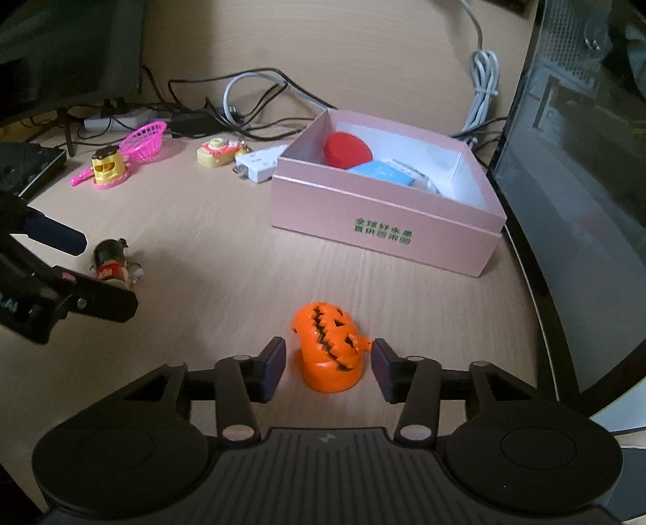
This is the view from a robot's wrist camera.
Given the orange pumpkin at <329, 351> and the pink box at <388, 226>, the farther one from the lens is the pink box.
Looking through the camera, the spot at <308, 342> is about 0.166 meters away.
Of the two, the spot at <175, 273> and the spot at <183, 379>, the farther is the spot at <175, 273>.
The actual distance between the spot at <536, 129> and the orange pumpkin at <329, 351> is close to 0.339 meters.
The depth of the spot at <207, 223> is 0.265 meters.
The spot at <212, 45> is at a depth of 0.385 meters.
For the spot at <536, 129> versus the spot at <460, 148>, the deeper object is the spot at <460, 148>.
